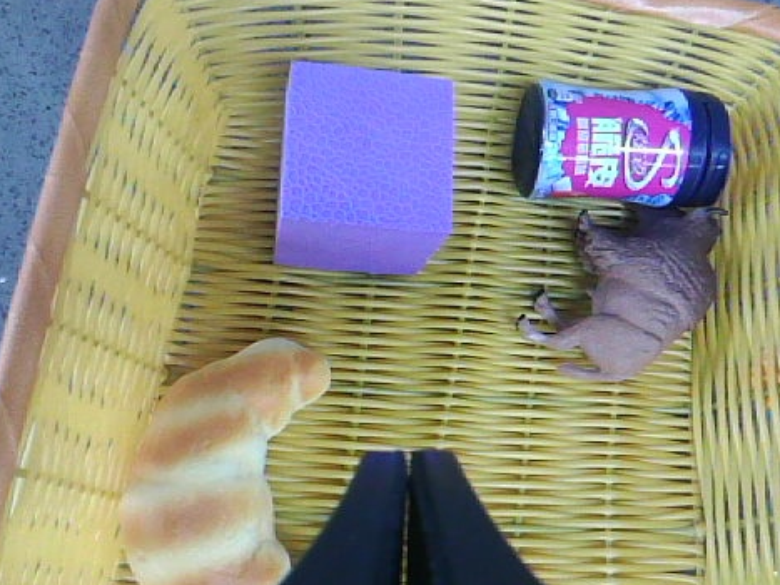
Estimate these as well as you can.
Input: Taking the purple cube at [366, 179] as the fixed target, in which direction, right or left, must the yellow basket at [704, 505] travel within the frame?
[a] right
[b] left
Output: b
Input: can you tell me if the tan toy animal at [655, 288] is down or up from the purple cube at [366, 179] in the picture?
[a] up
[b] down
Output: b
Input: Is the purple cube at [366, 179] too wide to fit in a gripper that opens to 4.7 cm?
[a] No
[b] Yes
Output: b
